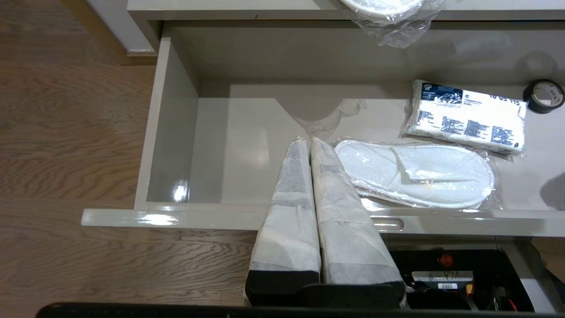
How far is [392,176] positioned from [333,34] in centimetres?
24.5

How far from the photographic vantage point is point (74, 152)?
0.978 metres

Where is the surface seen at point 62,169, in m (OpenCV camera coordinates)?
(-0.743, 0.015, 0.964)

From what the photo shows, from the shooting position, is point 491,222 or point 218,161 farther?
point 218,161

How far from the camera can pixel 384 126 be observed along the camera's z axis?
0.549 meters

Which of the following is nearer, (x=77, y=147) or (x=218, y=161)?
(x=218, y=161)

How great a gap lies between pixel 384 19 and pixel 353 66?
0.186 metres

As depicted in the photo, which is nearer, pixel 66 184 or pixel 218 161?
pixel 218 161

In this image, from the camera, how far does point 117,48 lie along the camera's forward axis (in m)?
1.012

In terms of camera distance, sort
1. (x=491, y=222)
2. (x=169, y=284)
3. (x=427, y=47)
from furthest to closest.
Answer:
(x=169, y=284) → (x=427, y=47) → (x=491, y=222)

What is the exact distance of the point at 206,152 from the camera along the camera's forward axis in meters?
0.537

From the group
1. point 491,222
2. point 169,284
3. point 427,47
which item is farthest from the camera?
point 169,284

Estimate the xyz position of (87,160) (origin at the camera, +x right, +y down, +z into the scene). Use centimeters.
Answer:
(-66.0, -1.8, 96.8)

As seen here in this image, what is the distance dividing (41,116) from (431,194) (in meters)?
1.258

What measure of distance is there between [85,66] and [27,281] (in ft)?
2.479

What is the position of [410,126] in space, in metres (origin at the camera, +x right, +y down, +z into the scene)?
(0.234, -0.070, 0.522)

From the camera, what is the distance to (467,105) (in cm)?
50.6

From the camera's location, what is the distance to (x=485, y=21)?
1.295 ft

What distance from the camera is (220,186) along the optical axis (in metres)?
0.517

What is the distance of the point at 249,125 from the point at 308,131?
0.113 m

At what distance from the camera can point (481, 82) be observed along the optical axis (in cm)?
55.4

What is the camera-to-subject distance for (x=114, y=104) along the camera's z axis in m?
1.022

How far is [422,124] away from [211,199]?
39.9 cm
